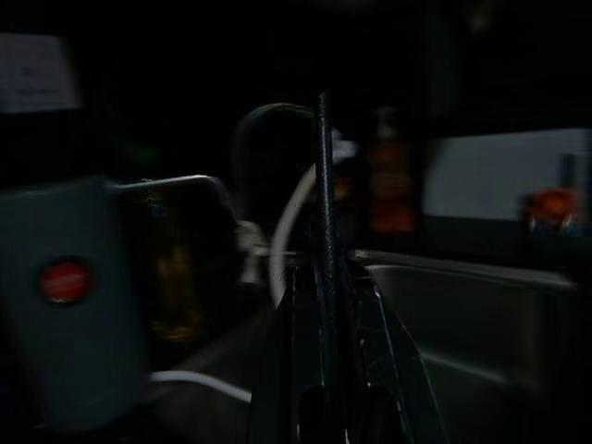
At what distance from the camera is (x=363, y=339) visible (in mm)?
71

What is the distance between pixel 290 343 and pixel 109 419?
402 millimetres

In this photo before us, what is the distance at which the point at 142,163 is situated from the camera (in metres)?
0.49

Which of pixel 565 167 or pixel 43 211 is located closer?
pixel 43 211

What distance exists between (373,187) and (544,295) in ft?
1.21

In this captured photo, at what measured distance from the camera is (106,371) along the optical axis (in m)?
0.37

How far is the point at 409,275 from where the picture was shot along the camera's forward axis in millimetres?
705

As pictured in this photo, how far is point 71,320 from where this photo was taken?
339mm

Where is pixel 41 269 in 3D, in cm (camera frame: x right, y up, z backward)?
(-22.7, -4.3, -31.8)

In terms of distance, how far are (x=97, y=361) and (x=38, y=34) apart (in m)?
0.36

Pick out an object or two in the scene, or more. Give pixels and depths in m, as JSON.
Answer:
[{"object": "thin black chopstick", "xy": [321, 184], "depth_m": 0.109}]

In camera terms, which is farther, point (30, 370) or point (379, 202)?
point (379, 202)

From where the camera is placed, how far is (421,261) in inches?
27.94

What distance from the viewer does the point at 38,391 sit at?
0.36 m

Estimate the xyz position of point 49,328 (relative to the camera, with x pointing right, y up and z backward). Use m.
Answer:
(-0.231, -0.100, -0.333)

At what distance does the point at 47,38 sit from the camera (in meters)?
0.41

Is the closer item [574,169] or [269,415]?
[269,415]

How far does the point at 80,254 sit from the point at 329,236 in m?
0.31
